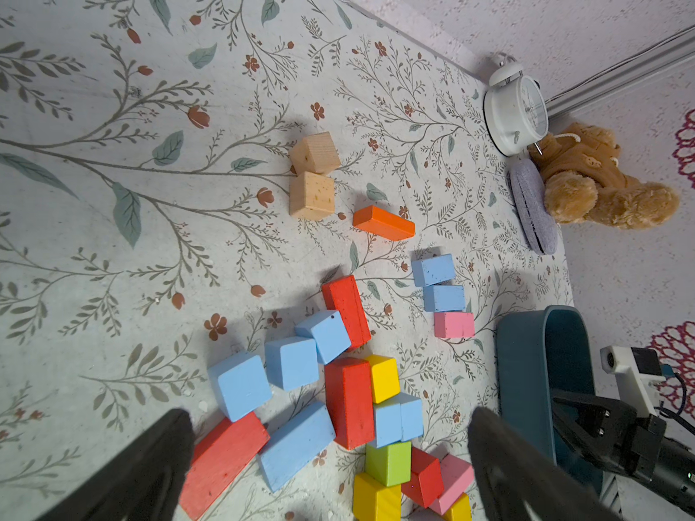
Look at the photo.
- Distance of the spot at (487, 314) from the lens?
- 43.6 centimetres
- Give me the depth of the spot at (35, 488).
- 14.8 centimetres
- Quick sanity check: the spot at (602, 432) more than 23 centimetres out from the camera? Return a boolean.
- true
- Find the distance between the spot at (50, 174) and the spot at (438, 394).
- 39.1 centimetres
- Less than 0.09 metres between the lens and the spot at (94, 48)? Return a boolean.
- false
